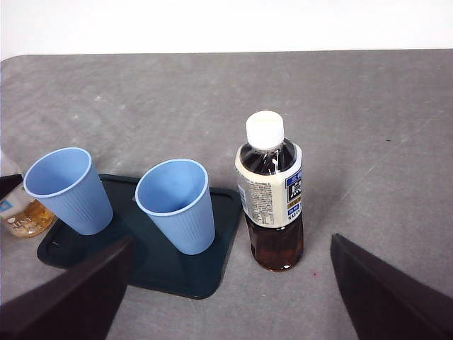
Input: I'm wondering whether the dark tea bottle at (272, 202) is less wide than 3 inches.
[A] Yes [B] No
Output: [A]
Input: What is the depth value of the dark tea bottle at (272, 202)?
[A] 11.3 inches [B] 6.4 inches [C] 35.2 inches [D] 19.9 inches
Output: [A]
